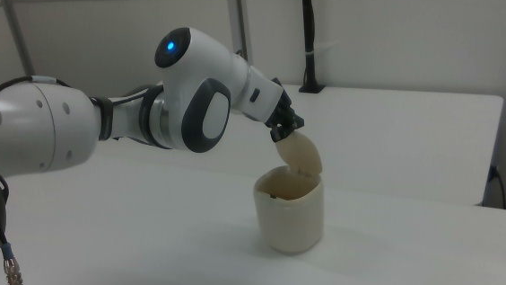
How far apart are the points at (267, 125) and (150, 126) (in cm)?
23.2
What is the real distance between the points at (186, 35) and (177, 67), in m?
0.050
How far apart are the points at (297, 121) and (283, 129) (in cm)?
7.2
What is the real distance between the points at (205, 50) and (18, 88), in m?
0.284
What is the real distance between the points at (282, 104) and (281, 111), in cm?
3.0
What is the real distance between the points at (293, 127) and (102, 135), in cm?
36.8
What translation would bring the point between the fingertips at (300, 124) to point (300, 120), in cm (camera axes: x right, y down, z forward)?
0.0, -0.7, -1.5
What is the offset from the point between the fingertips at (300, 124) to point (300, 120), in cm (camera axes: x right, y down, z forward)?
0.0, -0.5, -1.7
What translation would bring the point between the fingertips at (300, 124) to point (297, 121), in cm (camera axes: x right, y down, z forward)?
-0.8, -0.2, -2.5
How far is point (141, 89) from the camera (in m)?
0.892
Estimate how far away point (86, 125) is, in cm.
66.2
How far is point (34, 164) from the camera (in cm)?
63.6
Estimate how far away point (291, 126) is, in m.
1.009
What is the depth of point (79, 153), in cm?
66.7
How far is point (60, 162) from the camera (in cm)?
65.7
